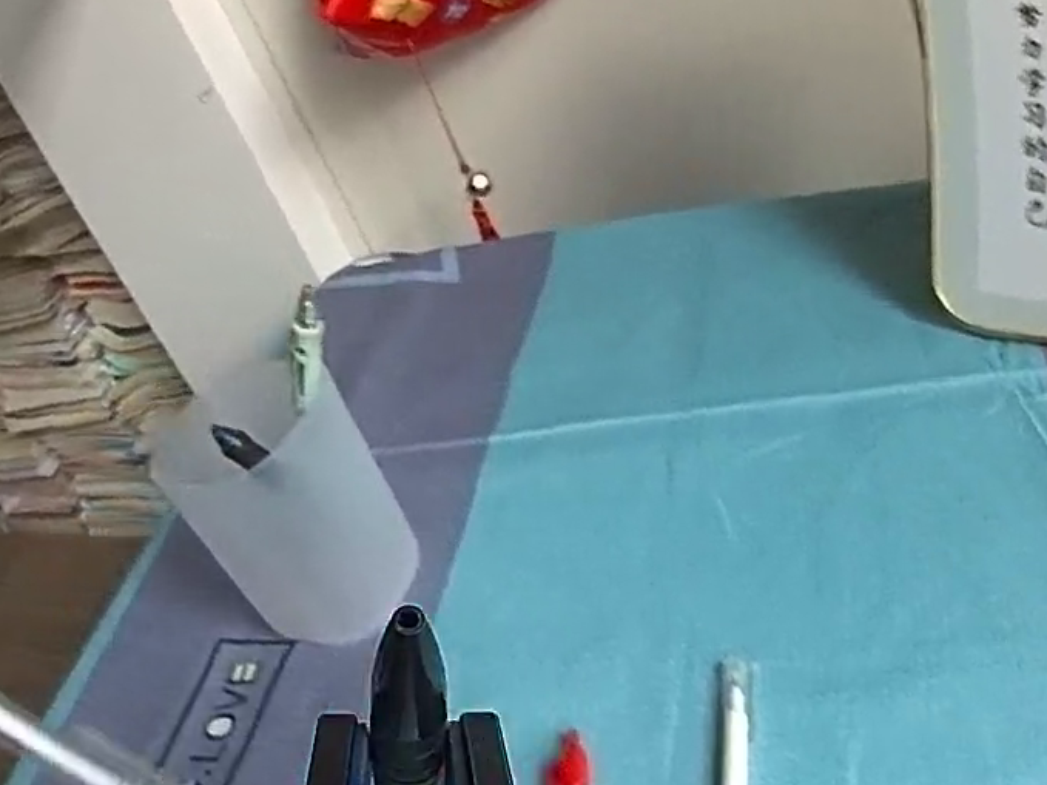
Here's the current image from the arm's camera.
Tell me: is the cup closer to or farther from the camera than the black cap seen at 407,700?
farther

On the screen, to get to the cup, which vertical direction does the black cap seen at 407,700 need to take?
up

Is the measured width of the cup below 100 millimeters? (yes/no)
yes

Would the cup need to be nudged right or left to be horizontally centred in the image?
right

